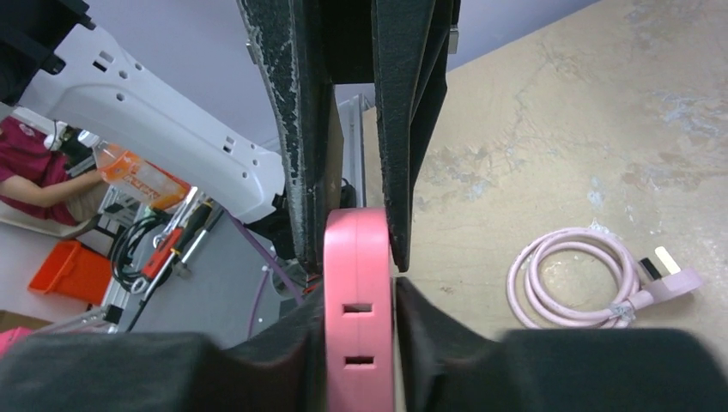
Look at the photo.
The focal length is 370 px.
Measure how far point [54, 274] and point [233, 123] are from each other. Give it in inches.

82.8 in

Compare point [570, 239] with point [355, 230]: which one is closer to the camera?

point [355, 230]

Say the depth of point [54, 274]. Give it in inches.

80.8 in

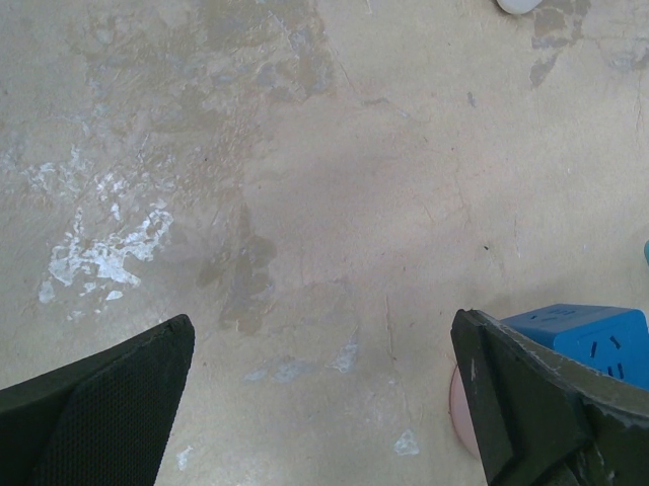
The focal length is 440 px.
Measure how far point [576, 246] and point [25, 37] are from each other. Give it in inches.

14.5 in

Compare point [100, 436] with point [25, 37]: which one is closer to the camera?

point [100, 436]

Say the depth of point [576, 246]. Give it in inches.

12.1 in

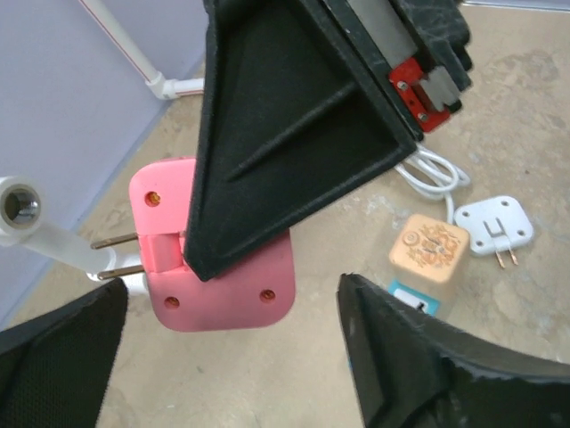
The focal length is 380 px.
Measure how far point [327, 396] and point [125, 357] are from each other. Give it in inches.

10.6 in

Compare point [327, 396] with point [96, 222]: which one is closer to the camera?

point [327, 396]

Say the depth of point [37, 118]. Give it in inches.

21.2 in

